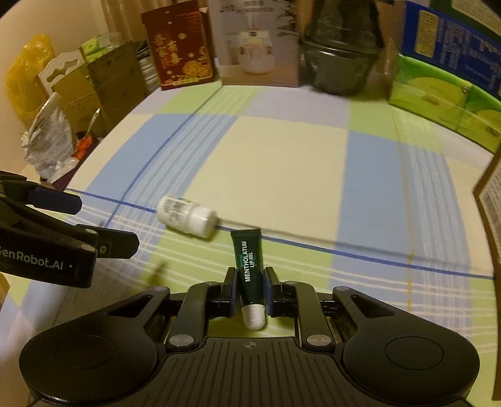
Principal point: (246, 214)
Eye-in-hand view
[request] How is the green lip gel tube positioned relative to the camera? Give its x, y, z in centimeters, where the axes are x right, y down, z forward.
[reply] (-0.2, 1.5, 14.8)
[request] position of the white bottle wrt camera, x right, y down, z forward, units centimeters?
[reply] (-5.0, -0.1, 18.1)
